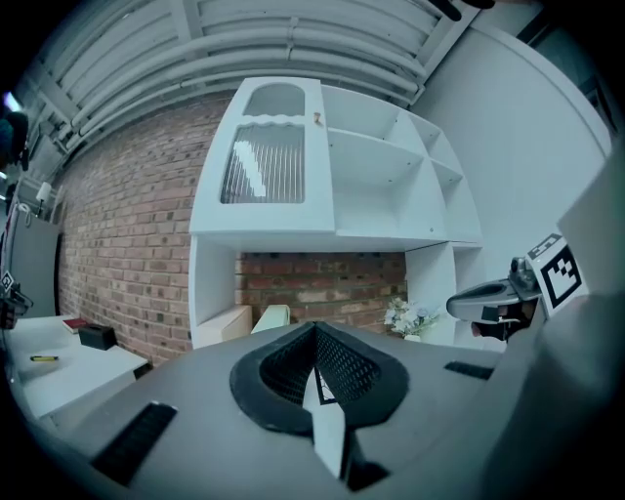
<question>is the camera less than 100 millimeters away from the door at (267,161)
(yes/no)</question>
<answer>no</answer>
<question>Is the small knob at (317,118) or the surface at (395,197) the nearer one?</question>
<answer>small knob at (317,118)</answer>
<question>What depth does the camera see the surface at (264,324) at (mm)? Number only.</question>
<answer>280</answer>
<question>Please tell me the depth of the surface at (416,314) as seen from the camera. Measure in mm. Number only.</question>
<answer>387</answer>
